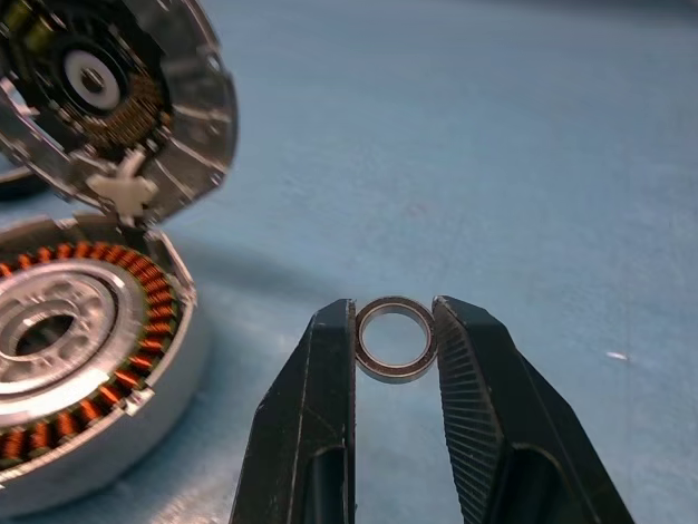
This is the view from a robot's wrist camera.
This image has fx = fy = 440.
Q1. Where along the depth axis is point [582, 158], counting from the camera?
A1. 26.1 centimeters.

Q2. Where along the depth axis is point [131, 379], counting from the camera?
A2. 12.7 centimeters.

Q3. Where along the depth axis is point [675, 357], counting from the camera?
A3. 17.6 centimeters.

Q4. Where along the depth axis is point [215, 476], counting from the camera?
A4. 13.9 centimeters.

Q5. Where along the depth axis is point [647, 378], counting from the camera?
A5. 17.0 centimeters.

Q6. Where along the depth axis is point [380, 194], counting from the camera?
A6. 23.8 centimeters.

